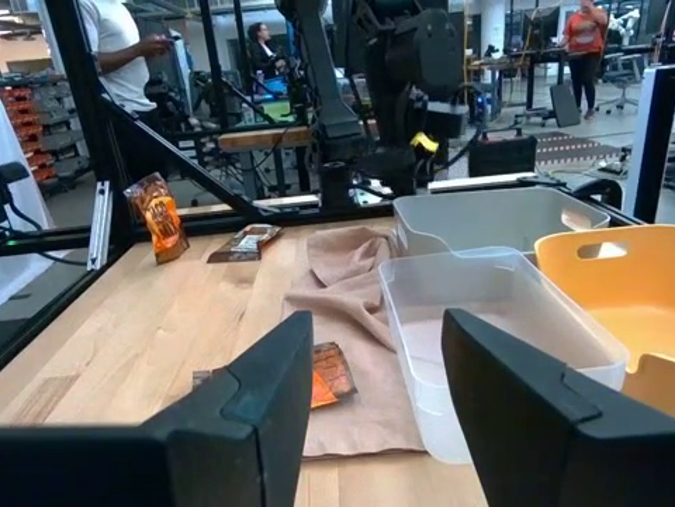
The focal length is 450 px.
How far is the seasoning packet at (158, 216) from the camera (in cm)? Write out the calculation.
Real span ≈ 12.2 cm
Edges: (140, 178), (177, 256)
Span in the image = sqrt((177 - 140)^2 + (256 - 178)^2) = 86 px
Depth = focal length * real span / span in the image = 450 * 12.2 / 86 = 63.8 cm
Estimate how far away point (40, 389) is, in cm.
40.4
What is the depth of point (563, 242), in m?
0.41
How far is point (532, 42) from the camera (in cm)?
430.8
